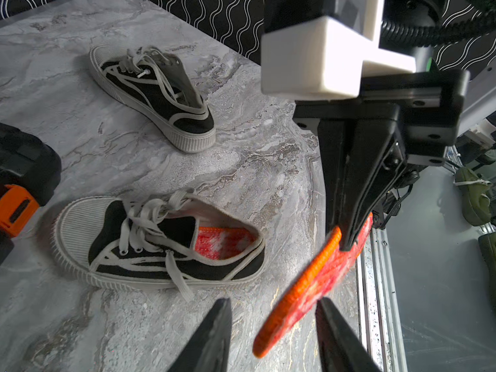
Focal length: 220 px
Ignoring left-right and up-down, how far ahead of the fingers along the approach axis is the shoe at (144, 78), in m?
The approach-axis offset between the TCP and the shoe at (144, 78) is 0.305 m.
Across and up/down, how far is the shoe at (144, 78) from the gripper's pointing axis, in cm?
The in-plane displacement from the gripper axis to the shoe at (144, 78) amounts to 19.9 cm left and 7.3 cm up.
